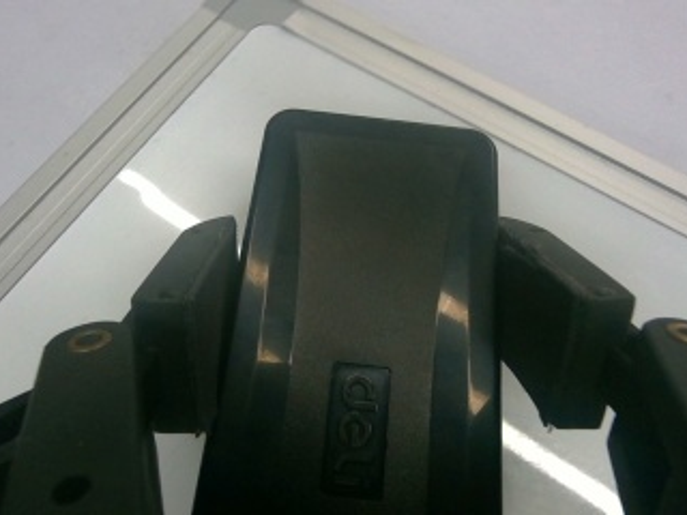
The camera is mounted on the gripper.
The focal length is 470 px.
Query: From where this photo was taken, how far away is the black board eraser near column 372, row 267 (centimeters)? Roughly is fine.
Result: about 8 cm
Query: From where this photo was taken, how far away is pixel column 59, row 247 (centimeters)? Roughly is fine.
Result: about 12 cm
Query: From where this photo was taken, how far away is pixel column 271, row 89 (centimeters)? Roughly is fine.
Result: about 14 cm
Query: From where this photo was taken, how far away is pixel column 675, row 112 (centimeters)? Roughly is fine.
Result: about 16 cm
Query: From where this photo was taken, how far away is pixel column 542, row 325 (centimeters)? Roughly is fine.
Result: about 8 cm
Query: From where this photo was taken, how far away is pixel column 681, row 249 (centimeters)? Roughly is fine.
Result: about 13 cm
